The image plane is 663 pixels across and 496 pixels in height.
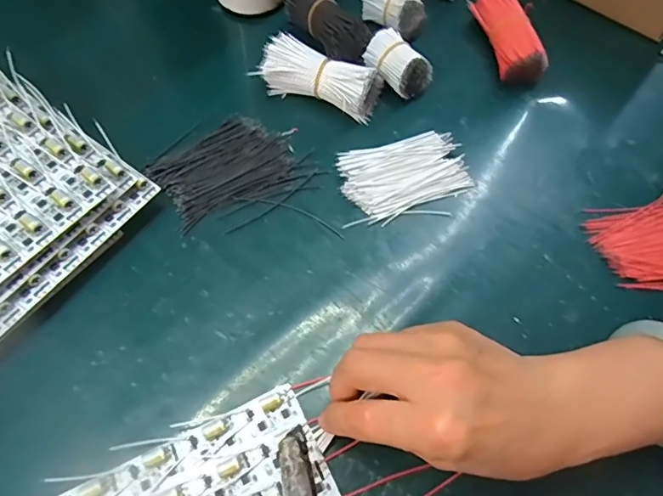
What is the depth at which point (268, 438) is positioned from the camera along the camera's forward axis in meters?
0.29

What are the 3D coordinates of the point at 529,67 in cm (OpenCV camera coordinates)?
(16.0, -14.5, 39.7)

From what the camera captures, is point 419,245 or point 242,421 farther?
point 419,245

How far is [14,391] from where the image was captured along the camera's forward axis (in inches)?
11.56

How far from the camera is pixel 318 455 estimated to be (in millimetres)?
285

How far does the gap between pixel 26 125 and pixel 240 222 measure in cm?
15.5

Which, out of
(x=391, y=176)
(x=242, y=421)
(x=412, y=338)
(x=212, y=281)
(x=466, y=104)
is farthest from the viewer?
(x=466, y=104)

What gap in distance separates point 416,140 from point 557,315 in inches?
6.36

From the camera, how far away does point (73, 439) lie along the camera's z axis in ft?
0.93

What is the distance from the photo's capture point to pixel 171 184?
35.8 centimetres

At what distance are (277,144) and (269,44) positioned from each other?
0.08 meters

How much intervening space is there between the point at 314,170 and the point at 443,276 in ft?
0.41

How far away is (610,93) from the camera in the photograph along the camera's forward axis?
0.41m

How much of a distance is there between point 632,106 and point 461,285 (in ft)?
0.74

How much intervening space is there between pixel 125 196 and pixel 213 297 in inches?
3.56

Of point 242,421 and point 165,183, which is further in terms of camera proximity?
point 165,183

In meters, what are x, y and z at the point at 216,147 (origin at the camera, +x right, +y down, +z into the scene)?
(-0.087, -0.076, 0.374)

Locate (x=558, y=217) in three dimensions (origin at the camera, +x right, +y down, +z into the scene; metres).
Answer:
(0.166, -0.023, 0.361)

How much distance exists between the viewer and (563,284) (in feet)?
1.11

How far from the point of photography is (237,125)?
38.5 centimetres

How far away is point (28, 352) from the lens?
0.998ft

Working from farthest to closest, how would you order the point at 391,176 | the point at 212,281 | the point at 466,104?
the point at 466,104 → the point at 391,176 → the point at 212,281
